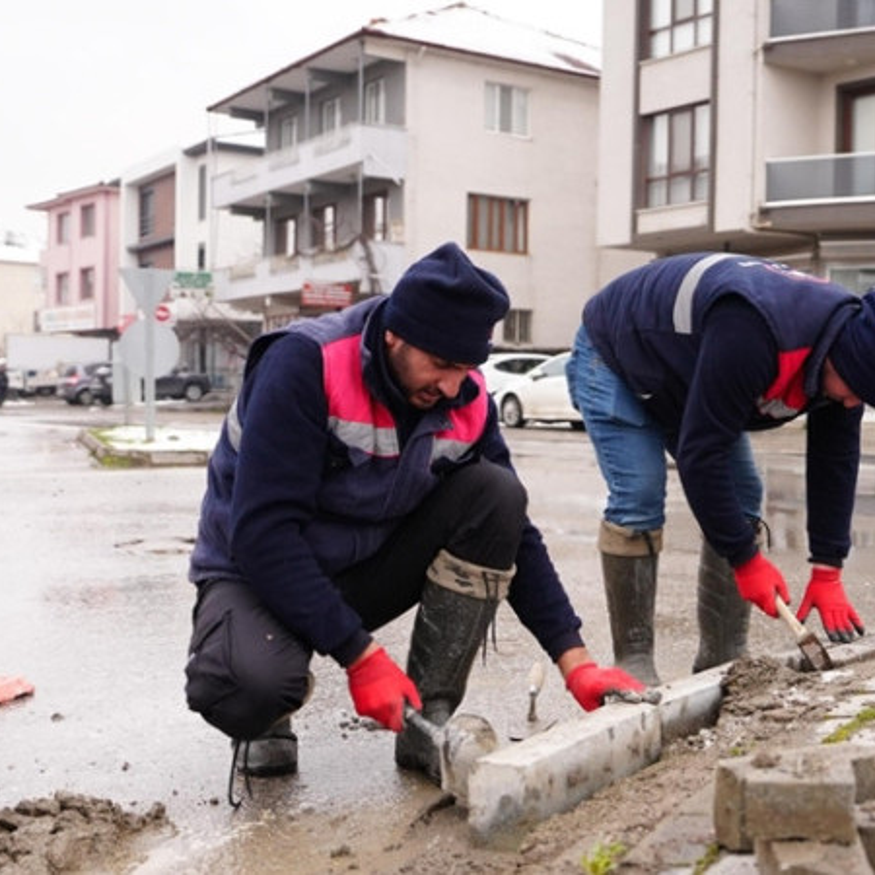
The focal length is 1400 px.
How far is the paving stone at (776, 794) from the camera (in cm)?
239.5
